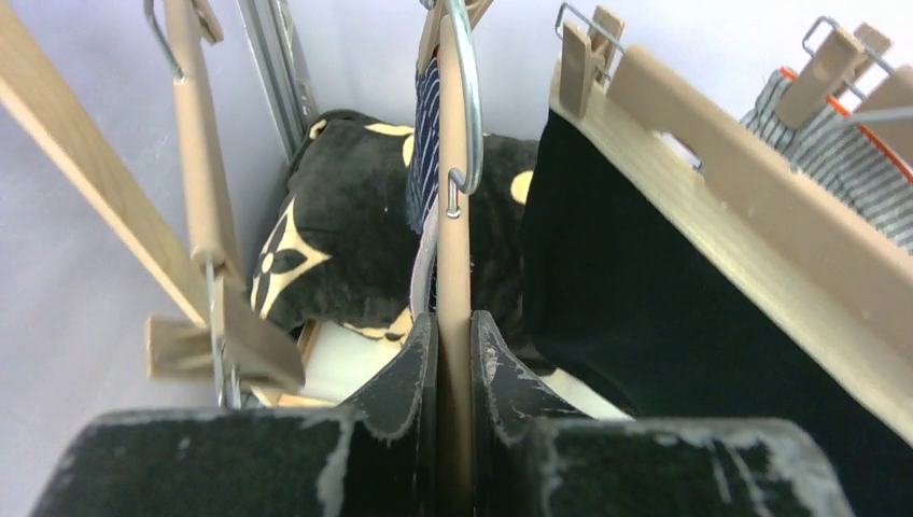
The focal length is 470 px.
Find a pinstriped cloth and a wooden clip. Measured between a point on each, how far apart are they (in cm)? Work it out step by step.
Pinstriped cloth: pixel (834, 155), depth: about 25.4 cm
Wooden clip: pixel (816, 83), depth: about 24.9 cm
Gap across the image: about 4.0 cm
Depth gap = 25.4 - 24.9 = 0.5 cm
Distance = sqrt(gap across the image^2 + depth gap^2) = sqrt(4.0^2 + 0.5^2) = 4.0 cm
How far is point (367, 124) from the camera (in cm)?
63.7
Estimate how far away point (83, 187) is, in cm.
24.5
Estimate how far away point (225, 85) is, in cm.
50.4
